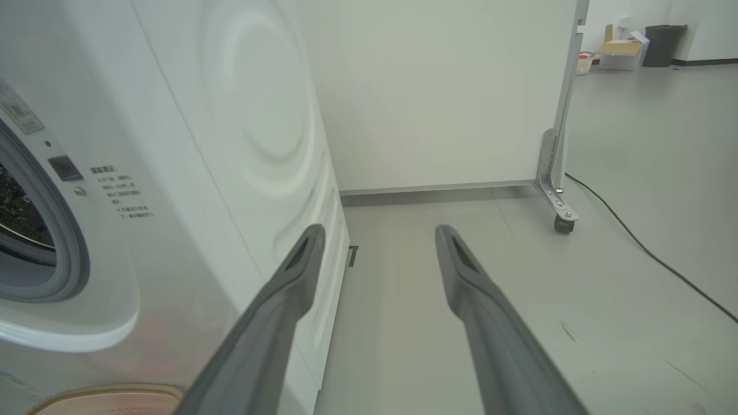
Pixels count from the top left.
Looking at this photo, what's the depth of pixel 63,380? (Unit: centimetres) roughly 44.0 centimetres
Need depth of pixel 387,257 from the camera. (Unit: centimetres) roughly 80.9 centimetres
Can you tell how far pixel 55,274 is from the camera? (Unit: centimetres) roughly 30.2 centimetres
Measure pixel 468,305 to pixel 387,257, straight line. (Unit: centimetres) roughly 73.3 centimetres
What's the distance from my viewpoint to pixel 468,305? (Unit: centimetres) roughly 7.9 centimetres
